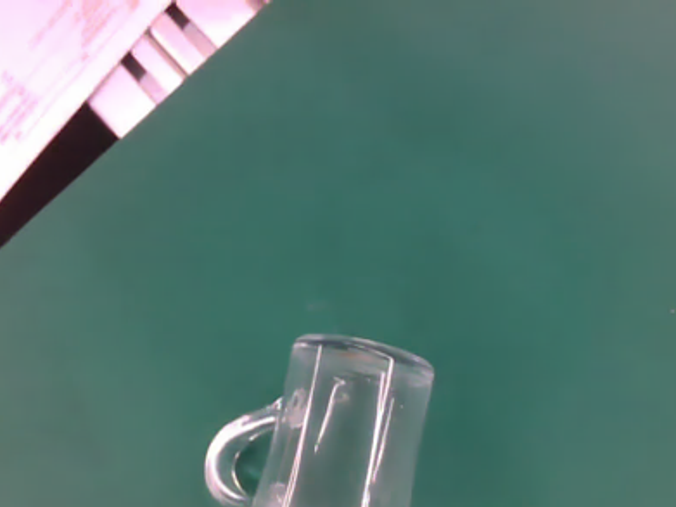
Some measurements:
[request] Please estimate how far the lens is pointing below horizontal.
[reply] 74 degrees.
